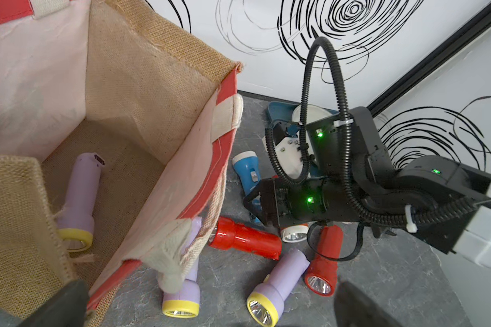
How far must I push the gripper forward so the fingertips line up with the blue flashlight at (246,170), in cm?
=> Around 35.0cm
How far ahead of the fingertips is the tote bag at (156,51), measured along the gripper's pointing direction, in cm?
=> Around 22.8cm
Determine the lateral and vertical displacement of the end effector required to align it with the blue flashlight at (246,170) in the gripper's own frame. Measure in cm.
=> Right: 6.8cm and down: 17.3cm
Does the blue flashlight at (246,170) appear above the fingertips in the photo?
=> Yes
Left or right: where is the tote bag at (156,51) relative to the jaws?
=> Left
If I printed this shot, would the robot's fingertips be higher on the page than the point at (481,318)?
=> Yes
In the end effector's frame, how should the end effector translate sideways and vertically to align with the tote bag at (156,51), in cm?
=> Left: 5.9cm and up: 4.6cm
